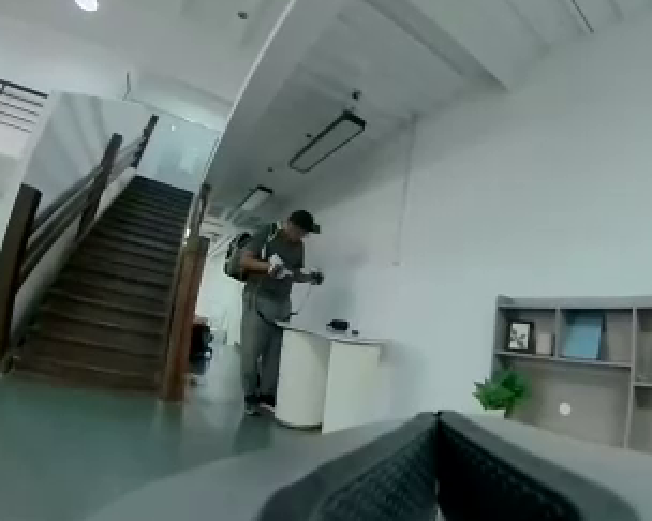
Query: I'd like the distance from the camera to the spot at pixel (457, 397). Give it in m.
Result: 1.591
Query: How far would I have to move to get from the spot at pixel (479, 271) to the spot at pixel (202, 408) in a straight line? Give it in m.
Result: 2.347
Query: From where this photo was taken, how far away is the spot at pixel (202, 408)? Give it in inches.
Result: 100.3
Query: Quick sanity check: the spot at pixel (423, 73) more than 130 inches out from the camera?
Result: no
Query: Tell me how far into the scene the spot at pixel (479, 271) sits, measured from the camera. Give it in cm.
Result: 163.2
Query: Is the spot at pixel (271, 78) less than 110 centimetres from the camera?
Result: no
